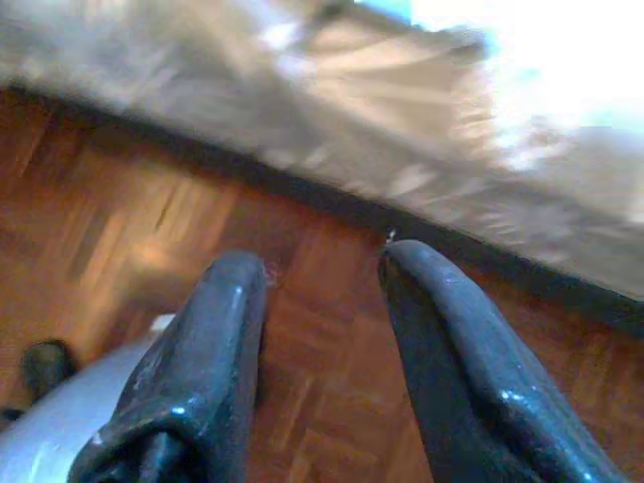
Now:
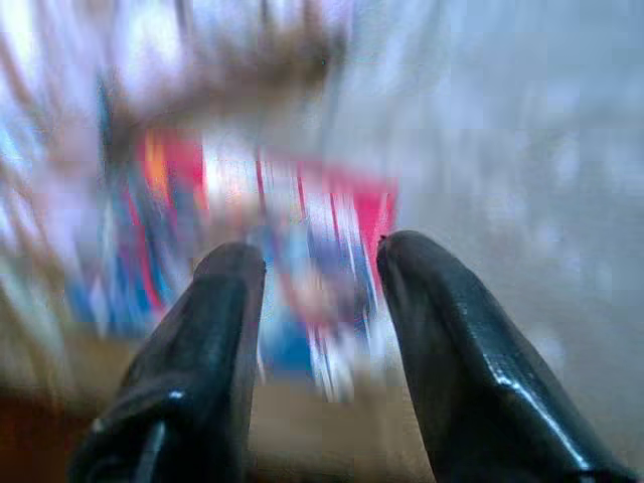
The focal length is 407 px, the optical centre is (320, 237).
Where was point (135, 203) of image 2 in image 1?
out of view
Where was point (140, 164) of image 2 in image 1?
out of view
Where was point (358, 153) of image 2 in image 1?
out of view
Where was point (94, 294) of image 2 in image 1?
out of view
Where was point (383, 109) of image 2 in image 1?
out of view
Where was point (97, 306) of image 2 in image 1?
out of view
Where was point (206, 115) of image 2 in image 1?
out of view
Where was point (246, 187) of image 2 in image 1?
out of view
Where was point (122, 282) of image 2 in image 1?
out of view
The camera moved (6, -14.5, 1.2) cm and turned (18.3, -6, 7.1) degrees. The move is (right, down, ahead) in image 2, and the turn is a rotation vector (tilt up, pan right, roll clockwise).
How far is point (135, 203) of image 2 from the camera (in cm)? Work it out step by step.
Same point in image 1: out of view, so can't triangulate
Depth ≈ 30.5 cm
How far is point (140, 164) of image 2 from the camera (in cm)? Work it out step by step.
Same point in image 1: out of view, so can't triangulate
Depth ≈ 31.7 cm
